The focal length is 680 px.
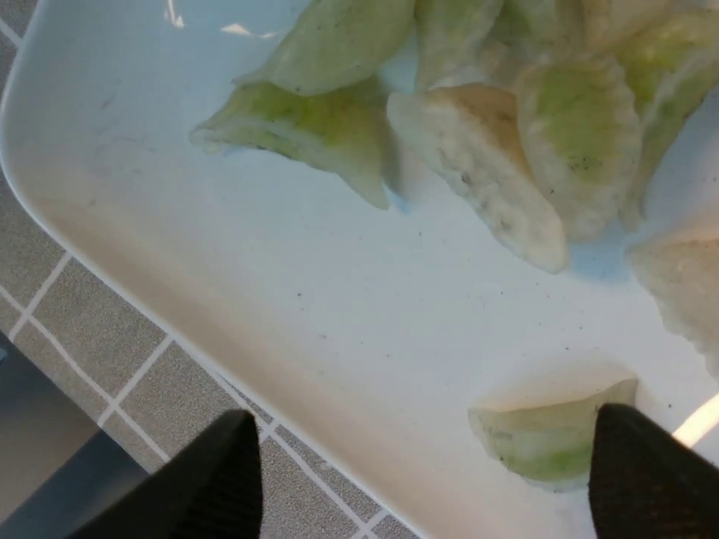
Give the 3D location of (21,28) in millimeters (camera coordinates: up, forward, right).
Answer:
(81, 239, -114)

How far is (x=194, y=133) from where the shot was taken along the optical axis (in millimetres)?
198

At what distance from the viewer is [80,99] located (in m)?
0.224

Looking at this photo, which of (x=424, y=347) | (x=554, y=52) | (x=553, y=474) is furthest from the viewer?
(x=424, y=347)

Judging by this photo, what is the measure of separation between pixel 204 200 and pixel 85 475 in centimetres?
28.5

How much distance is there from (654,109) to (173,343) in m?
0.178

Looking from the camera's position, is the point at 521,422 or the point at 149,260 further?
the point at 149,260

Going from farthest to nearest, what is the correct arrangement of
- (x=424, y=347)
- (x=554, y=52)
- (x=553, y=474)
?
(x=424, y=347)
(x=553, y=474)
(x=554, y=52)

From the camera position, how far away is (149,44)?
21.9cm

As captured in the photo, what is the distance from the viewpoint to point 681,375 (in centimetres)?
18.5

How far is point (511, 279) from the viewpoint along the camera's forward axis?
0.197 meters

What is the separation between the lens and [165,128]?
8.82 inches

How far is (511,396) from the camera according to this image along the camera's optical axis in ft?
0.669

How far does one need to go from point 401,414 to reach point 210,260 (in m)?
0.081

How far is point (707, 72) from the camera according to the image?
6.03 inches

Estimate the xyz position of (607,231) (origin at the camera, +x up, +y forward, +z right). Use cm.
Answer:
(1.0, 18.4, 6.8)

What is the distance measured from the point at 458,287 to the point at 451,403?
3.8cm

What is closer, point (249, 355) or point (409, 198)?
point (409, 198)

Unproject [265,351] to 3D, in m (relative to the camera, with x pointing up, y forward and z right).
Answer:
(-0.027, 0.227, -0.031)

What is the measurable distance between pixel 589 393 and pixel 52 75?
0.192 m

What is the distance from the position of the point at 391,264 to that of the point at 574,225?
0.065 meters

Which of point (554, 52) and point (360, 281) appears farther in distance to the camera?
point (360, 281)

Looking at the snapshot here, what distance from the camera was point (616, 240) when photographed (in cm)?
18.4
